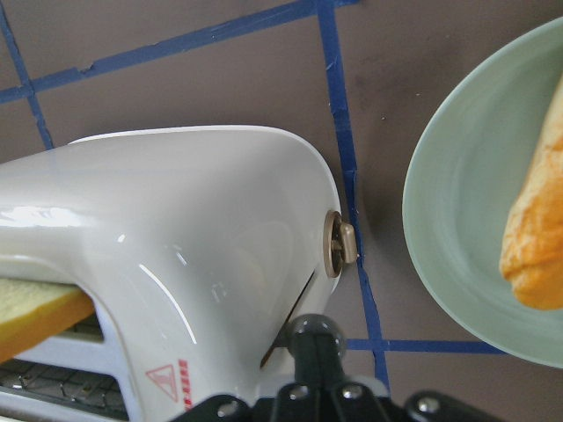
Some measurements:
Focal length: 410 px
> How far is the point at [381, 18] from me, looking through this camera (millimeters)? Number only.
229
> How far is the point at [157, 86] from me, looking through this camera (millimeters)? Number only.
287
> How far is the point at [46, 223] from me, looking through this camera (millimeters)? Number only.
146
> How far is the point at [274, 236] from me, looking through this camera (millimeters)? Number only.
174
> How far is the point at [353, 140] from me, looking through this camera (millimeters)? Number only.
258
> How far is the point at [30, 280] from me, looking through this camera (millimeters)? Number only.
160
